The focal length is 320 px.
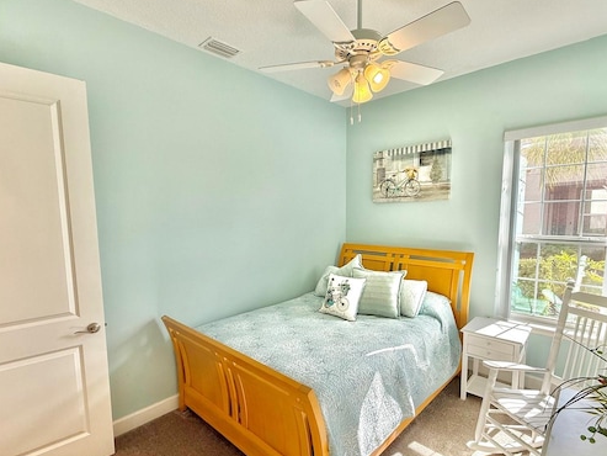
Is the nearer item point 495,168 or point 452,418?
point 452,418

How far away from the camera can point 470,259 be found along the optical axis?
2796 millimetres

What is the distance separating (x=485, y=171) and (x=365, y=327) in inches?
68.9

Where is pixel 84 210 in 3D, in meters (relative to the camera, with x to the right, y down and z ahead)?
(-1.27, -0.09, 1.92)

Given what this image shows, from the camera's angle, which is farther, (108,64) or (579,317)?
(108,64)

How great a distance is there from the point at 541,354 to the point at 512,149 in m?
1.72

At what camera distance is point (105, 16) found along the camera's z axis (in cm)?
218

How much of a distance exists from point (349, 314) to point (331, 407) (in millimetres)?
1075

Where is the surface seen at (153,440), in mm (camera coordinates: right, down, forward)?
(-1025, 1463, 2143)

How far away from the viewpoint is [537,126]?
2.55m

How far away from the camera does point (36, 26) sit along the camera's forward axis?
1.95 meters

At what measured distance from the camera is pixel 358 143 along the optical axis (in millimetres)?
3771

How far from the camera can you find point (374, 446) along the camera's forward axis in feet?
5.66

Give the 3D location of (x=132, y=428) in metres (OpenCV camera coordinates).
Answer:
(-1.22, 1.44, 2.25)

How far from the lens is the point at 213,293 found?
8.83ft

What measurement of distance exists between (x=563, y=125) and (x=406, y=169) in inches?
50.6

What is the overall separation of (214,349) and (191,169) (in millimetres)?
1399

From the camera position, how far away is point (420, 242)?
3.22m

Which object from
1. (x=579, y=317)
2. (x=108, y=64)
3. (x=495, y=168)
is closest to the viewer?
(x=579, y=317)

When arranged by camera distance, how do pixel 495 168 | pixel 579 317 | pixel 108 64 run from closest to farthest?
pixel 579 317
pixel 108 64
pixel 495 168

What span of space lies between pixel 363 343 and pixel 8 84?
2.43m

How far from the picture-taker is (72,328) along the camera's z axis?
1866 millimetres
